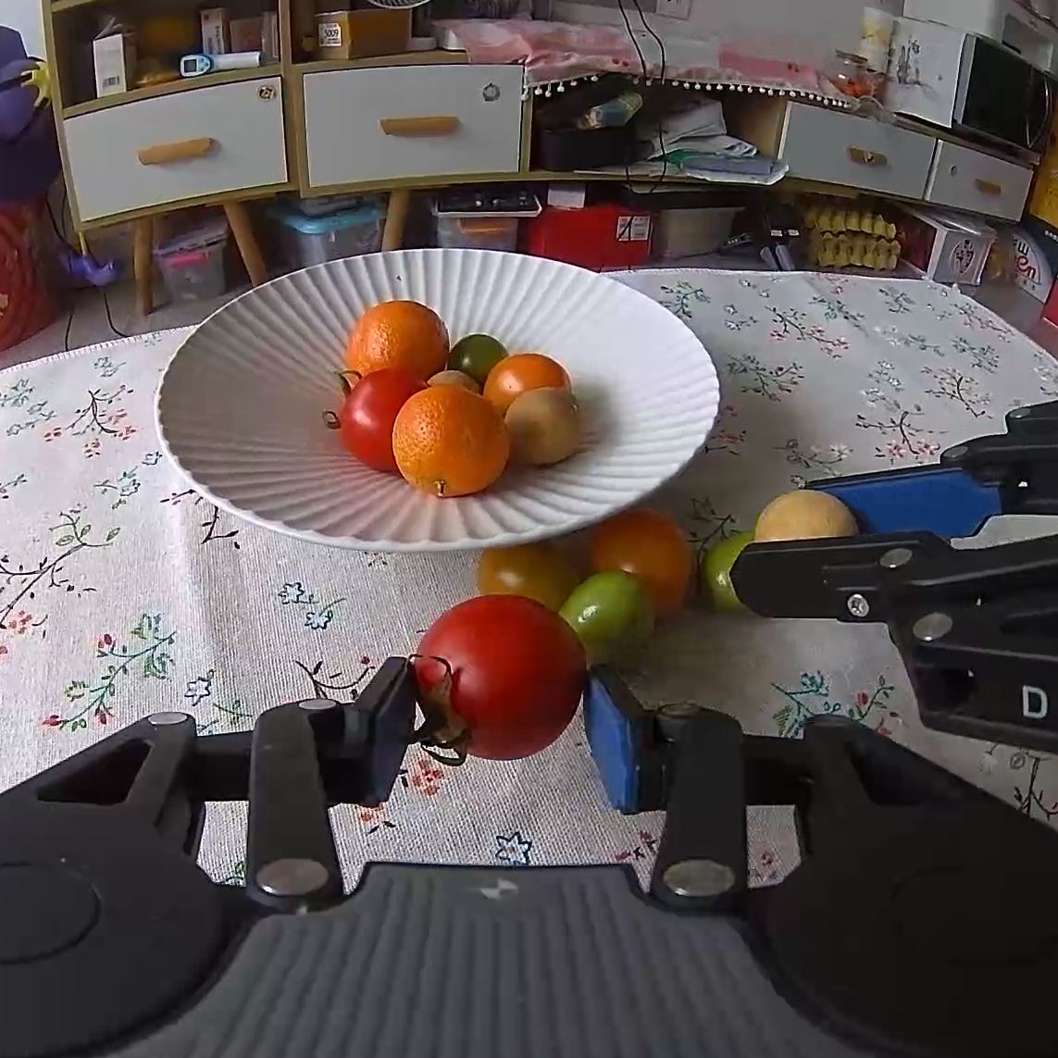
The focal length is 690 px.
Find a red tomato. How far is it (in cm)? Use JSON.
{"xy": [516, 659], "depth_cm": 13.9}
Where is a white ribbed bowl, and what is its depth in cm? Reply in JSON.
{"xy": [248, 387], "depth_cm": 25.0}
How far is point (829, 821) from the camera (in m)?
0.065
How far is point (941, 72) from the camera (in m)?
1.065
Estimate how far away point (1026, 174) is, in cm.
125.7
